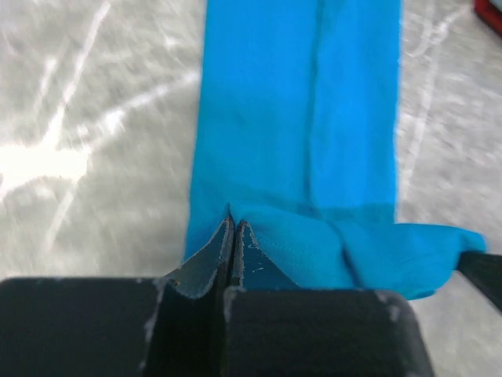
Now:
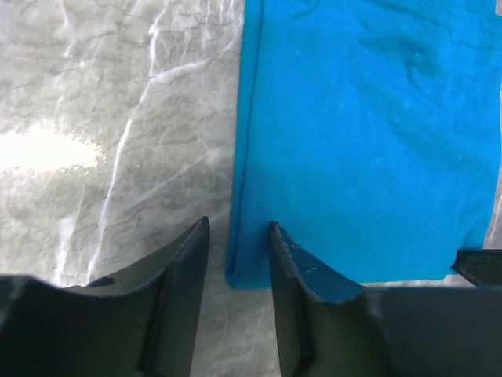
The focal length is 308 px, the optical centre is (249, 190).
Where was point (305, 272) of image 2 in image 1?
on the gripper
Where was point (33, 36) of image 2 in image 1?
out of view
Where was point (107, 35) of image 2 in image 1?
out of view
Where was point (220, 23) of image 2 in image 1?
out of view
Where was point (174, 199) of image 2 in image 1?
[137, 66]
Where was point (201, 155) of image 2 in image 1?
[161, 41]
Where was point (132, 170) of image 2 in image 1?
[106, 37]
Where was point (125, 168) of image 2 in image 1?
[101, 34]
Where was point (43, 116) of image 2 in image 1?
out of view
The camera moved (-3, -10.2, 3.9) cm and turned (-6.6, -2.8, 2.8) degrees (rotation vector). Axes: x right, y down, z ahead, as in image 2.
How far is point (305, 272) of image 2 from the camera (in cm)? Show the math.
Same point in image 1: it moves with the camera, so can't triangulate
Depth ~ 8.4 cm
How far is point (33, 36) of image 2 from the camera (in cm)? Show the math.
Same point in image 1: out of view, so can't triangulate
Depth ~ 12.4 cm
